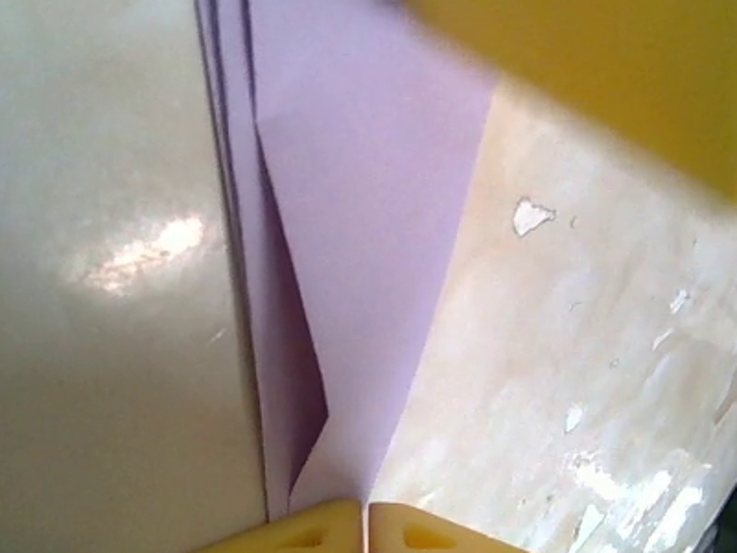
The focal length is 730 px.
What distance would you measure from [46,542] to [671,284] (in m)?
0.140

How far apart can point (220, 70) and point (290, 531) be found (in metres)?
0.050

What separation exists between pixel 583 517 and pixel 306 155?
0.424ft

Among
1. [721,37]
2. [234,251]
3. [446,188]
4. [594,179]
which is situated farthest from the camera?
[594,179]

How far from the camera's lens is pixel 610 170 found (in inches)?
4.76

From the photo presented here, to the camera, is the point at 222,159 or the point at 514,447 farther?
the point at 514,447

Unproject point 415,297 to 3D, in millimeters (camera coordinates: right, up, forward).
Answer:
(6, -3, 90)

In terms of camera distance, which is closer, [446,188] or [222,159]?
[222,159]

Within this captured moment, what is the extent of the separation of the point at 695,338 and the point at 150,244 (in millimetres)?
166

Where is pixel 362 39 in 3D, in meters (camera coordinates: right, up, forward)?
(-0.001, 0.023, 0.070)

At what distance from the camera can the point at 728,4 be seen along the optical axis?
45mm

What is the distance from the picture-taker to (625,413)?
16.6 cm

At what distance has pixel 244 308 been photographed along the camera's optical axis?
7.0cm

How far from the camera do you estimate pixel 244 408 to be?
2.92 inches

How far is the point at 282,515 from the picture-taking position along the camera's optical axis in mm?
84

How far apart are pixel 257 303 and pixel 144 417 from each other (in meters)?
0.015

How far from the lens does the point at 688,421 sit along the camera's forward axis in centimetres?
21.0

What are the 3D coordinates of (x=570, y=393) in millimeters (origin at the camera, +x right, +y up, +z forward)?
(38, -22, 138)

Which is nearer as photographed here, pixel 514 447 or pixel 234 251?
pixel 234 251

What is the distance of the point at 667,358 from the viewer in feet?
0.578

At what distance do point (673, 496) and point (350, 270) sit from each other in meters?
0.188

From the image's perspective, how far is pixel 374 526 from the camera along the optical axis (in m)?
0.083

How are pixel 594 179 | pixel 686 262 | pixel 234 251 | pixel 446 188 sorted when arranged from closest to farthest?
1. pixel 234 251
2. pixel 446 188
3. pixel 594 179
4. pixel 686 262
